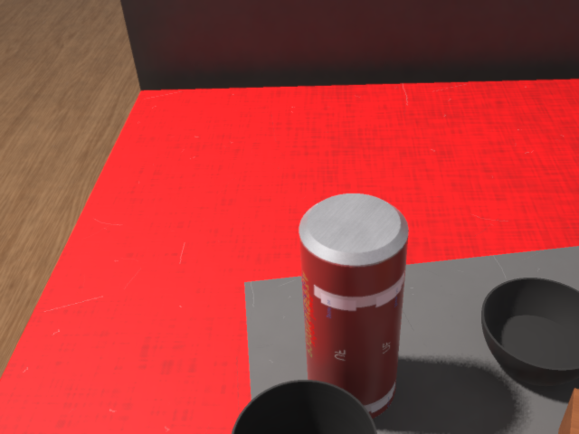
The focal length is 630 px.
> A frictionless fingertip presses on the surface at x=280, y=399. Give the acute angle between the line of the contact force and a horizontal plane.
Approx. 7°.
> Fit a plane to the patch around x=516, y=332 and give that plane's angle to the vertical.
Approx. 90°.
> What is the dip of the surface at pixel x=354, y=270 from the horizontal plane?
Approx. 89°.
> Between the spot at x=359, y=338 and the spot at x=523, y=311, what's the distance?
Approx. 16 cm.
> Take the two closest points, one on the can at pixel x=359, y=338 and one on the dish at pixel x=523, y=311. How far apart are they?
Approx. 6 cm.
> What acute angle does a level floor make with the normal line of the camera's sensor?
Approx. 39°.
